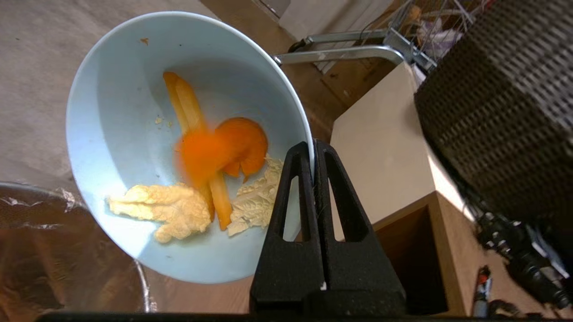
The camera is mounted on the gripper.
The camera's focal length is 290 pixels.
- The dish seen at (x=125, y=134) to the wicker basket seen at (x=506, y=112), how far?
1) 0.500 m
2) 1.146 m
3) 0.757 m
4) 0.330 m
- 1) 0.500 m
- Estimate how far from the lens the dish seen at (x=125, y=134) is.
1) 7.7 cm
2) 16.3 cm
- 2) 16.3 cm
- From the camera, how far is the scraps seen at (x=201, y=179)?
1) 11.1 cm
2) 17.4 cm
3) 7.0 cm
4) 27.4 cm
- 2) 17.4 cm
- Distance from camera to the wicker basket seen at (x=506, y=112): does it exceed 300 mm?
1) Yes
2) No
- 1) Yes
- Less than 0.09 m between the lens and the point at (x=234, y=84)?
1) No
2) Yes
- 1) No
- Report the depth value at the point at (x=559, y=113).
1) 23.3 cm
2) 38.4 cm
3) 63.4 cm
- 2) 38.4 cm
